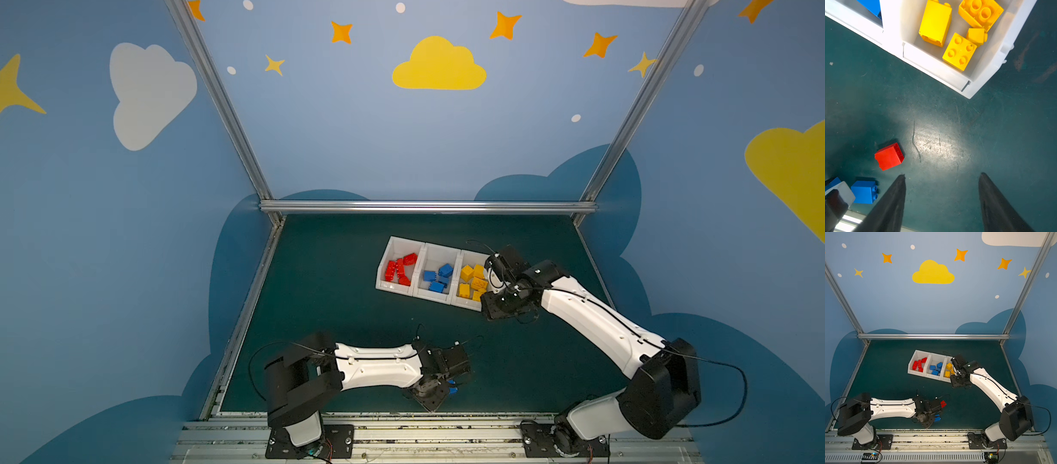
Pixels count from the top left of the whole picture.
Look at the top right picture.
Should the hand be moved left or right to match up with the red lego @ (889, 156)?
left
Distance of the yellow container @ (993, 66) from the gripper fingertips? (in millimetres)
113
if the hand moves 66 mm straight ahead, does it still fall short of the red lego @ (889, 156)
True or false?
true
